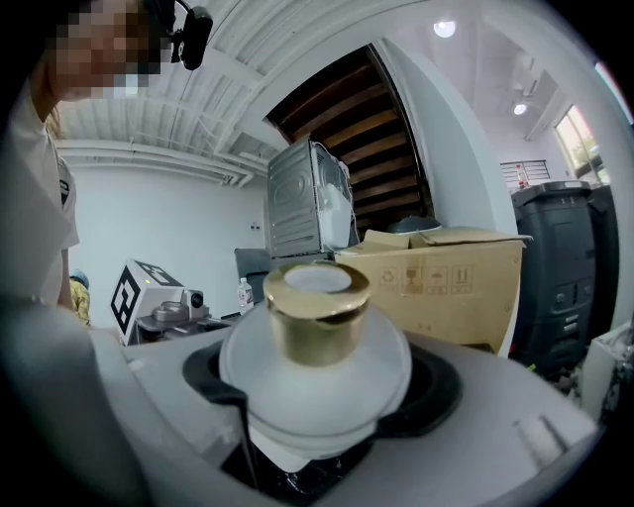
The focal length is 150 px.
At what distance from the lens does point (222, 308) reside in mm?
1943

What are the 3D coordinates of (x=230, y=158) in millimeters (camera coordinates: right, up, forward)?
(-1211, 1290, 1689)

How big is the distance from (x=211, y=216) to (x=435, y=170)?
2953mm

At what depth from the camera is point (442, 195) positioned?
1149mm

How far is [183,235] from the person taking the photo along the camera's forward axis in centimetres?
166.2

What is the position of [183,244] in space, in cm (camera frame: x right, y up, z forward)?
(-185.4, 11.3, 165.0)

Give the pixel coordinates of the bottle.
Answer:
(315,348)

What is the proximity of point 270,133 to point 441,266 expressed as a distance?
207.5cm

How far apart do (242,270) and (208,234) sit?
761mm

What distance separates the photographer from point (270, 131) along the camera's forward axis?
1446 millimetres

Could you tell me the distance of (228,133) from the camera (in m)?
1.27

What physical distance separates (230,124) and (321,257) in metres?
1.72

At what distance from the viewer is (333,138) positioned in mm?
1490

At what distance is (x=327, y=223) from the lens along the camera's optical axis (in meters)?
0.90

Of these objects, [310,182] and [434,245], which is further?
[310,182]

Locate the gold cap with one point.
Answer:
(315, 310)

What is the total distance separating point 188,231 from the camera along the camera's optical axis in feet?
5.64

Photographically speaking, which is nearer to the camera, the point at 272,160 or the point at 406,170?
the point at 272,160
